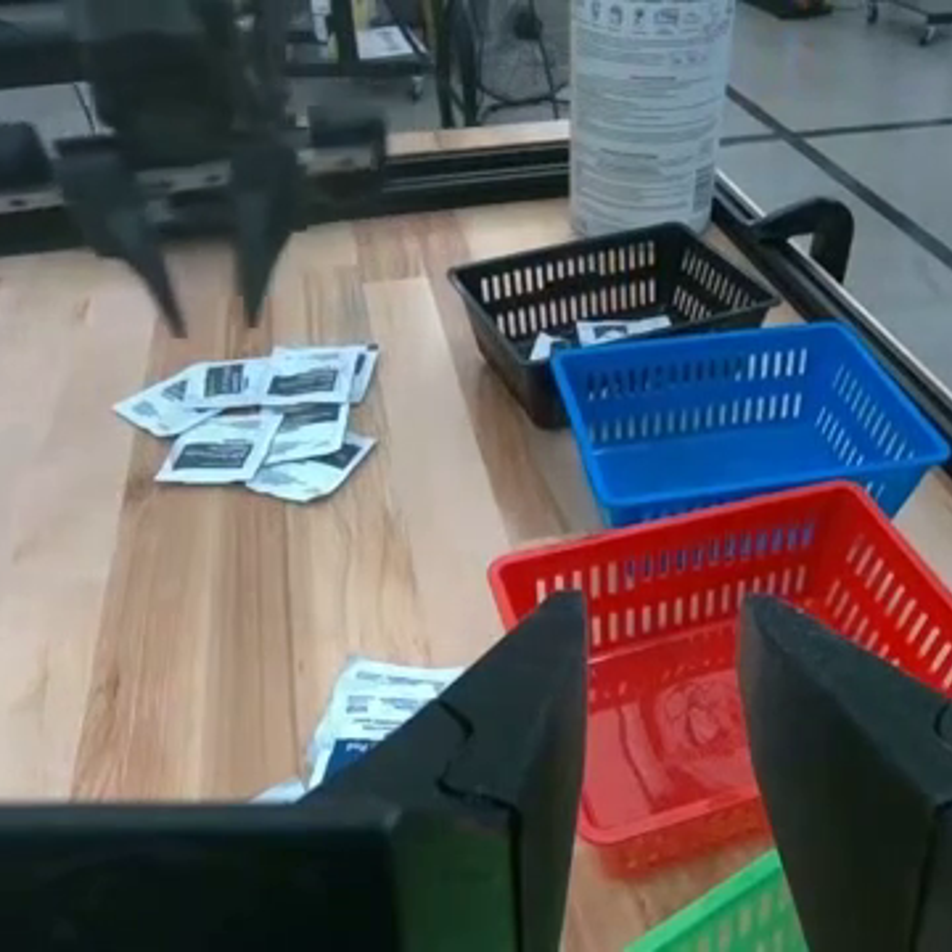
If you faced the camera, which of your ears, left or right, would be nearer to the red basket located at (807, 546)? left
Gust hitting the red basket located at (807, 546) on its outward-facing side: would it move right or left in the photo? left
